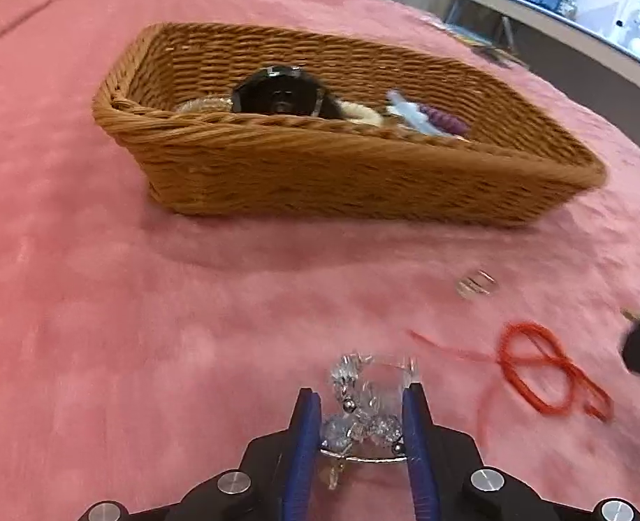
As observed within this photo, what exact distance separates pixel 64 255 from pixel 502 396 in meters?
0.196

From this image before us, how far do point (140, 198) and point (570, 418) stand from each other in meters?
0.228

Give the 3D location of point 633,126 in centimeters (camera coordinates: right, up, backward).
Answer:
(124.0, 57.8, -133.9)

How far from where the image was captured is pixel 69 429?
113 millimetres

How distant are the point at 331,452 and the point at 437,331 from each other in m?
0.077

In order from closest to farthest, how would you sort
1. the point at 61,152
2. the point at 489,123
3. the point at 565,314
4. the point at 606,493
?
1. the point at 606,493
2. the point at 565,314
3. the point at 61,152
4. the point at 489,123

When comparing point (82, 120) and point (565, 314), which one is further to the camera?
point (82, 120)

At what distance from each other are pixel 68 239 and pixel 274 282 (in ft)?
0.327

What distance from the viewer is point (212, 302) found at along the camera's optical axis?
0.544 feet

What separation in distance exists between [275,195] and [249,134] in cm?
5.2

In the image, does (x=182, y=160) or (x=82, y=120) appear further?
(x=82, y=120)

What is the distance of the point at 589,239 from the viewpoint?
276 mm

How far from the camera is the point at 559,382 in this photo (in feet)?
0.545

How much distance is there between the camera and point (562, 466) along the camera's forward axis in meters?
0.133

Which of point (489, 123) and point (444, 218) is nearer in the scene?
point (444, 218)

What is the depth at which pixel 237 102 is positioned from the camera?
0.701 ft

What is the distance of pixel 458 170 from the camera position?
18.8 cm

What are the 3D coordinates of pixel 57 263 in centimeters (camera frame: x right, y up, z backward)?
(-11.5, 0.1, -16.3)

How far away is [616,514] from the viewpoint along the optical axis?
2.14 inches

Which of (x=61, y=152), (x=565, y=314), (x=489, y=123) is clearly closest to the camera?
(x=565, y=314)

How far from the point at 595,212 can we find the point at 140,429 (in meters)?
0.368

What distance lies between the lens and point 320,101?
22.9cm

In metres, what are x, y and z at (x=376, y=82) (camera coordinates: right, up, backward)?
(0.043, 0.144, -0.325)
